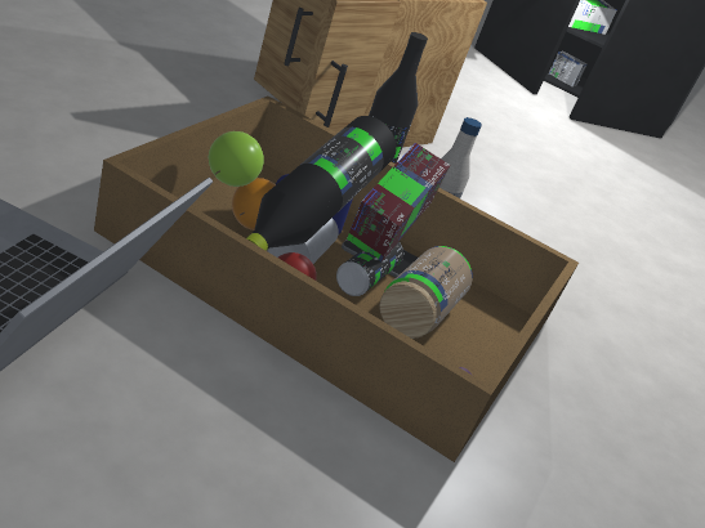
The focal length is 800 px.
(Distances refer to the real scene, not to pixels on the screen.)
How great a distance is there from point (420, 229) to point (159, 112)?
0.55 m

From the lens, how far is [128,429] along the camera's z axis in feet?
2.91

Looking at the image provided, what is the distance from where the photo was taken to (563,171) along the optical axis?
1.82m

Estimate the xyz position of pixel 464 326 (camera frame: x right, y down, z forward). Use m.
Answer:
(0.171, 0.095, 1.225)

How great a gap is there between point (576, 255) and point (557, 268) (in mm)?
289

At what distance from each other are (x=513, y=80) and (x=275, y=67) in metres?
0.84

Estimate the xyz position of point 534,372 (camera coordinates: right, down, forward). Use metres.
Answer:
(0.268, 0.160, 1.188)

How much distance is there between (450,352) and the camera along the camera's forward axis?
1164 mm

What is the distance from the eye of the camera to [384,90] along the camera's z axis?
4.476 feet

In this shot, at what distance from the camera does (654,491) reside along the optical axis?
1.06 metres

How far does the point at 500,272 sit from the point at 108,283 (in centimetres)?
61.5

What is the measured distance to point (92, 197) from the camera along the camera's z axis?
1216mm

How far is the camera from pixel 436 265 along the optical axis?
1159mm

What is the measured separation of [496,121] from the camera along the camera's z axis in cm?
195.1

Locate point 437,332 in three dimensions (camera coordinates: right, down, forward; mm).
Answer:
(126, 102, 1192)

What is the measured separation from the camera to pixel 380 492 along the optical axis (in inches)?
36.31

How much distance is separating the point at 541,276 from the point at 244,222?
47.4cm
